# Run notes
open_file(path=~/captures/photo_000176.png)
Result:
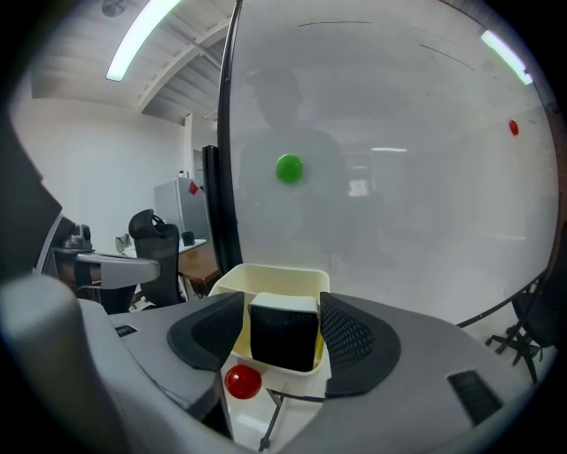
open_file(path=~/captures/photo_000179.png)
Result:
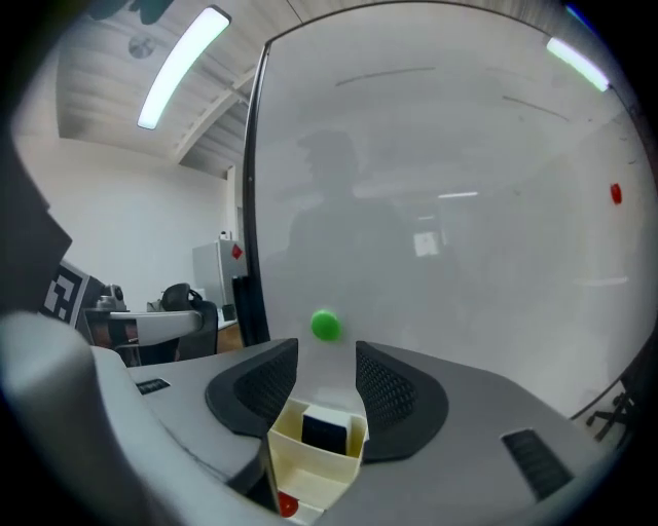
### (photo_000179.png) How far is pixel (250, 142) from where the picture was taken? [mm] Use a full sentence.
Pixel (250, 142) appears at a camera distance of 178mm.

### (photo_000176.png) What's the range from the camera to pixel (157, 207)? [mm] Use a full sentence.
The depth of pixel (157, 207) is 1774mm.

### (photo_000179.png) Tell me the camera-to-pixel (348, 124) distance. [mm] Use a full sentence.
The depth of pixel (348, 124) is 143mm.

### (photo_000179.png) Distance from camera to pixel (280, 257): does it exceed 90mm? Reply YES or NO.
YES

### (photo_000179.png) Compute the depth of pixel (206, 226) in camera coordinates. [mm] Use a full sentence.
Pixel (206, 226) is at a depth of 2261mm.

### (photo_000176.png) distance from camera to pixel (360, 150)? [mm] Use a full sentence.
Looking through the camera, pixel (360, 150) is about 125mm away.

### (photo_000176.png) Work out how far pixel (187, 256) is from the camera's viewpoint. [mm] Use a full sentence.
The camera sees pixel (187, 256) at a depth of 961mm.

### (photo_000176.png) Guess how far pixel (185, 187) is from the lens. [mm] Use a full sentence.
Pixel (185, 187) is at a depth of 1730mm.

